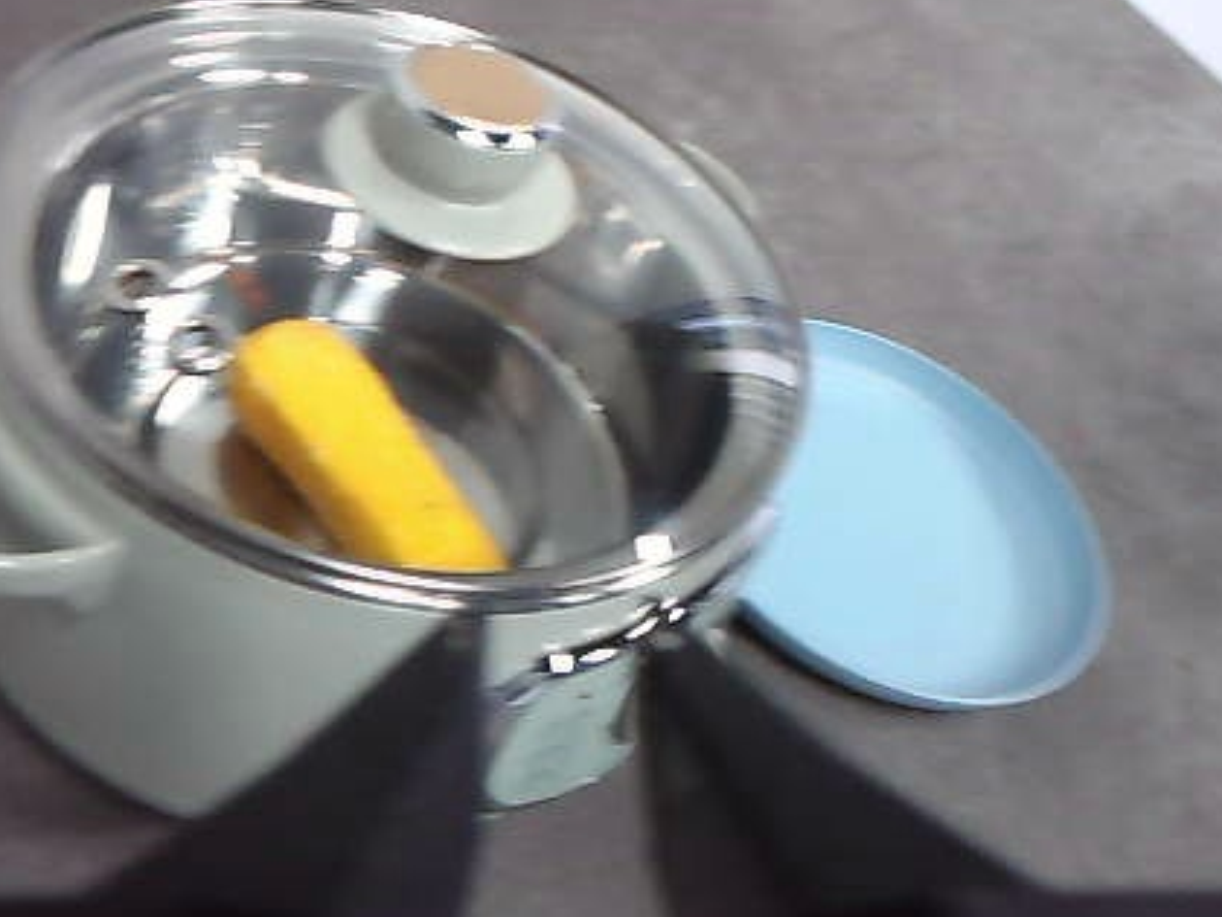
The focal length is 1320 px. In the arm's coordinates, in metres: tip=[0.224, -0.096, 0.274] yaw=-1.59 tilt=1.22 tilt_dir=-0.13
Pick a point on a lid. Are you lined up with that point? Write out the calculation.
Lid: at (208, 170)
Going straight down, the gripper lands at: (508, 749)
Error right in the image ≈ -0.070 m
Error up in the image ≈ 0.264 m
Image right, in the arm's axes = (cos(yaw), sin(yaw)) = (cos(-1.59), sin(-1.59)) = (-0.019, -1.000)
Image up, in the arm's axes = (-sin(yaw), cos(yaw)) = (1.000, -0.019)
Move = error right · image right + error up · image up = -0.070 · (-0.019, -1.000) + 0.264 · (1.000, -0.019) = (0.265, 0.065) m
Goal = tip + move = (0.224, -0.096) + (0.265, 0.065) = (0.489, -0.031) m
Distance to move = √(0.265² + 0.065²) = 0.273 m
Lined up (within 0.02 m)? 0.273 ≥ 0.02, so no
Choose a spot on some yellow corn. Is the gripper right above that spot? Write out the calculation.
Yellow corn: at (312, 400)
Going straight down, the gripper lands at: (508, 749)
Error right in the image ≈ -0.025 m
Error up in the image ≈ 0.210 m
Image right, in the arm's axes = (cos(yaw), sin(yaw)) = (cos(-1.59), sin(-1.59)) = (-0.019, -1.000)
Image up, in the arm's axes = (-sin(yaw), cos(yaw)) = (1.000, -0.019)
Move = error right · image right + error up · image up = -0.025 · (-0.019, -1.000) + 0.210 · (1.000, -0.019) = (0.210, 0.021) m
Goal = tip + move = (0.224, -0.096) + (0.210, 0.021) = (0.434, -0.075) m
Distance to move = √(0.210² + 0.021²) = 0.211 m
Lined up (within 0.02 m)? 0.211 ≥ 0.02, so no
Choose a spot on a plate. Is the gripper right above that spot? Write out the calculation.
Plate: at (932, 569)
Going straight down, the gripper lands at: (508, 749)
Error right in the image ≈ 0.237 m
Error up in the image ≈ 0.273 m
Image right, in the arm's axes = (cos(yaw), sin(yaw)) = (cos(-1.59), sin(-1.59)) = (-0.019, -1.000)
Image up, in the arm's axes = (-sin(yaw), cos(yaw)) = (1.000, -0.019)
Move = error right · image right + error up · image up = 0.237 · (-0.019, -1.000) + 0.273 · (1.000, -0.019) = (0.268, -0.242) m
Goal = tip + move = (0.224, -0.096) + (0.268, -0.242) = (0.492, -0.338) m
Distance to move = √(0.268² + (-0.242)²) = 0.361 m
Lined up (within 0.02 m)? 0.361 ≥ 0.02, so no
